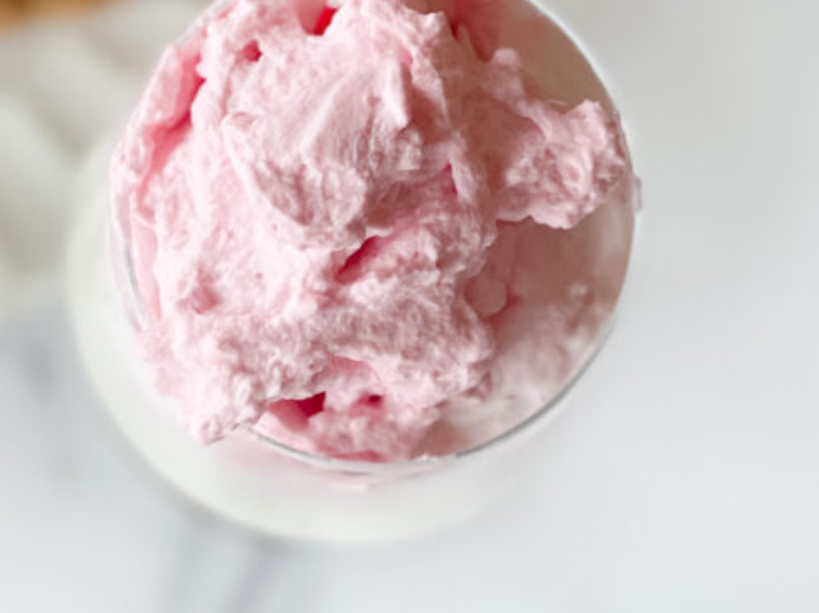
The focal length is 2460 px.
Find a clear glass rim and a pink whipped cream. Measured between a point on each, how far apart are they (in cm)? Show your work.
Clear glass rim: at (424, 457), depth ≈ 37.7 cm
Pink whipped cream: at (362, 219), depth ≈ 34.5 cm
Offset across the image ≈ 3.7 cm
Depth offset = 37.7 − 34.5 = 3.2 cm
Distance = √(offset across the image² + depth offset²) = √(3.7² + 3.2²) = 4.9 cm
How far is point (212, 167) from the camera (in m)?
0.351
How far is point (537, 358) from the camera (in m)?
0.374
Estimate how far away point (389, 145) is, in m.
0.342
